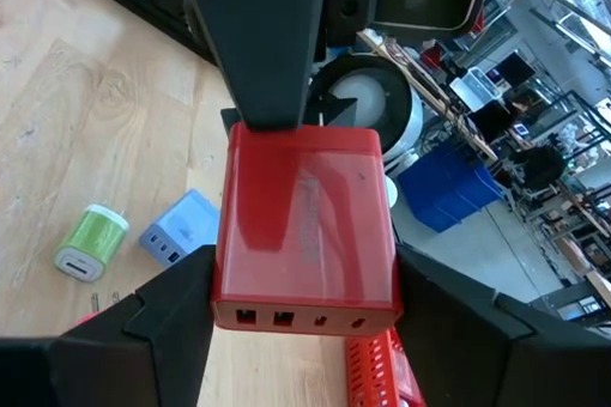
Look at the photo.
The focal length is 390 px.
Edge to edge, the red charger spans 4.2 cm.
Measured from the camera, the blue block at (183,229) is 26.6 cm away.
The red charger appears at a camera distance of 8.8 cm.
